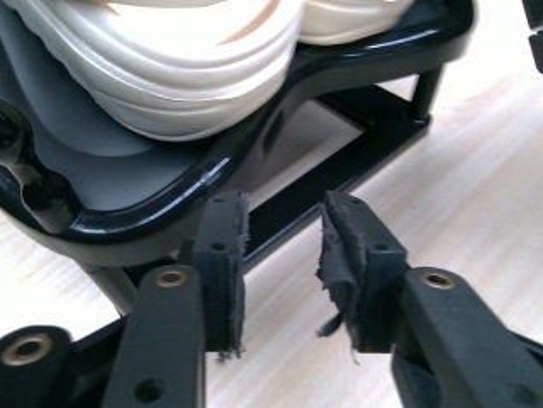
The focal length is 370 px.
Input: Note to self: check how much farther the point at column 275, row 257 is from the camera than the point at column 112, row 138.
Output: Approx. 8.9 cm.
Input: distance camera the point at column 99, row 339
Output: Approx. 6.4 cm.
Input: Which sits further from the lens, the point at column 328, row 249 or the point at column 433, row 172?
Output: The point at column 433, row 172.
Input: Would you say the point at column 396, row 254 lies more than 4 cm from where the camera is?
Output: Yes.
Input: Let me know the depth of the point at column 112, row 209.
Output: Approx. 13.1 cm.
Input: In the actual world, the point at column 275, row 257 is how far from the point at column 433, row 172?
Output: Approx. 13.6 cm.
